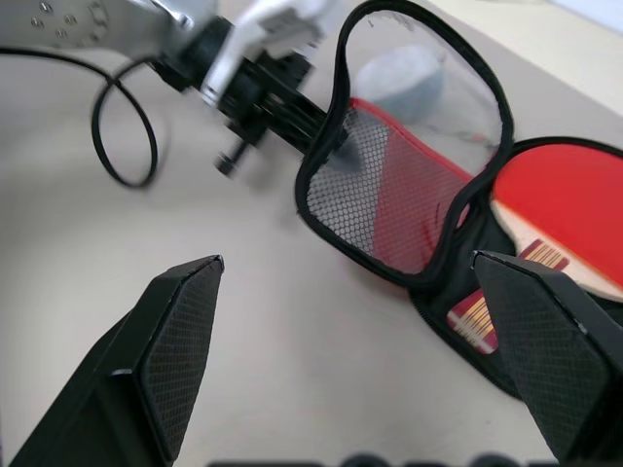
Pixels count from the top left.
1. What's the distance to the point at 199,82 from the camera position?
~23.5cm.
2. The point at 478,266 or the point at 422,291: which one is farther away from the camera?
The point at 422,291.
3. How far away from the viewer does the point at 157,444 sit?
~6.6cm.
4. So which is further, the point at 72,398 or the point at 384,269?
The point at 384,269.
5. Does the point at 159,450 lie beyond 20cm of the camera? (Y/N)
N.
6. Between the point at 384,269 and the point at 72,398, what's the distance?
~17.9cm.
